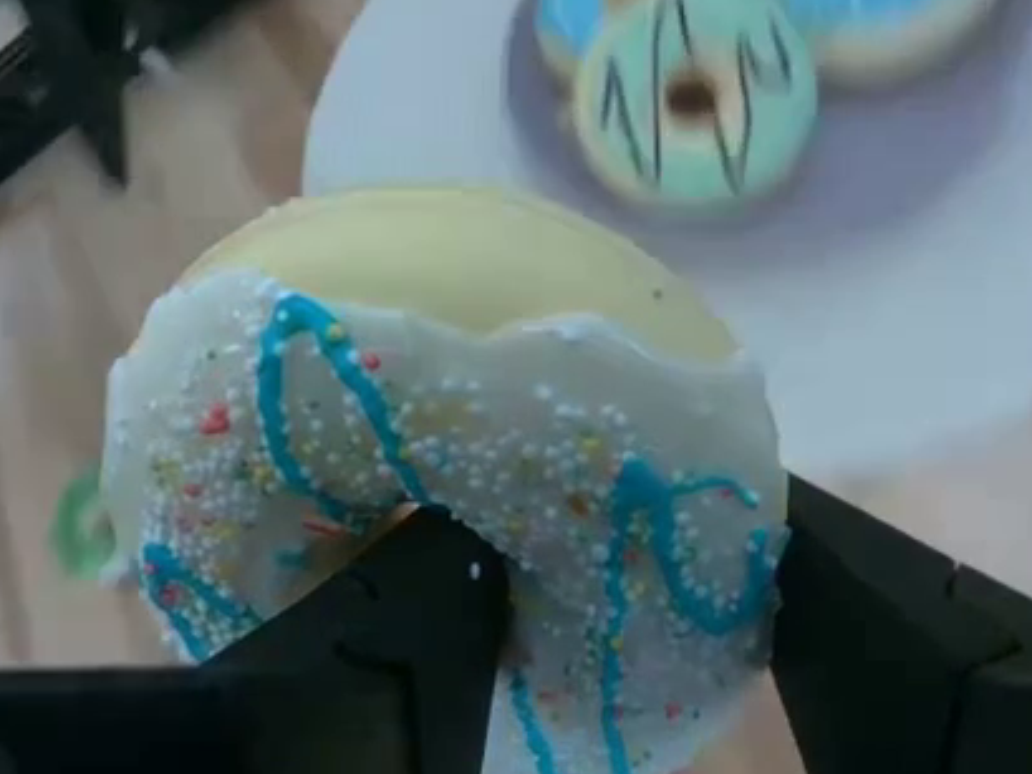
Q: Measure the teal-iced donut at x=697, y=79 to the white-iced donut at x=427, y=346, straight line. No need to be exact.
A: About 24 centimetres
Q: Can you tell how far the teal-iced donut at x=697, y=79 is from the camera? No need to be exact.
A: About 28 centimetres
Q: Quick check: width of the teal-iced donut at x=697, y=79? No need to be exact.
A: About 9 centimetres
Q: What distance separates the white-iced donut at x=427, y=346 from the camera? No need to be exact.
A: About 8 centimetres
